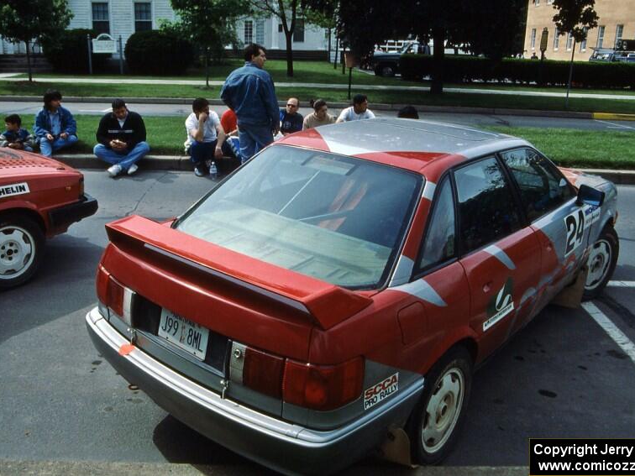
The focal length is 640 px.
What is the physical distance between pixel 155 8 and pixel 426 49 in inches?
636

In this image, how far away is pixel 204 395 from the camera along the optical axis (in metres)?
2.80

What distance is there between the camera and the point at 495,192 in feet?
12.4

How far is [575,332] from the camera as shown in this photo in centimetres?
491

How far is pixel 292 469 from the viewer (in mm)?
2582

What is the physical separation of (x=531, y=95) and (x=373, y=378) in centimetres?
2423

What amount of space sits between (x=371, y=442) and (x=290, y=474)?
0.37 m

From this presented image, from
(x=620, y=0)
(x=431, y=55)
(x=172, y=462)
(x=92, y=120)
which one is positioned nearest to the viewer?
(x=172, y=462)

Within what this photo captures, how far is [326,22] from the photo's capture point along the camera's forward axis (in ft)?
110

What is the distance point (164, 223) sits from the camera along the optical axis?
3.64 m

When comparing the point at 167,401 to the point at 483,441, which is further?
the point at 483,441

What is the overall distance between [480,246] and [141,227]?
1.80 meters

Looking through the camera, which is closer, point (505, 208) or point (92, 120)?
point (505, 208)

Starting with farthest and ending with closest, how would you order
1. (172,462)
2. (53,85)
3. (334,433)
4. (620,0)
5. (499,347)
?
1. (620,0)
2. (53,85)
3. (499,347)
4. (172,462)
5. (334,433)

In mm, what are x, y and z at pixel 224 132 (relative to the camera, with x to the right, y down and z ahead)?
(-1500, -1711, 10345)

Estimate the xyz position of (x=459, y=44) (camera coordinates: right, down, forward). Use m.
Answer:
(4.70, -6.44, 21.10)

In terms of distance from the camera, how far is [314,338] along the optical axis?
8.20ft

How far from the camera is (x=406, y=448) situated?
2924 mm

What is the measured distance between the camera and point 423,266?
305 cm

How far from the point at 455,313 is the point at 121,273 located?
1.68 m

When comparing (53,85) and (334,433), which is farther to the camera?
(53,85)

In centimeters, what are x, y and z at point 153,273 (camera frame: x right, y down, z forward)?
(-77, 17, 302)

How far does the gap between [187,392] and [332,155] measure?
154cm
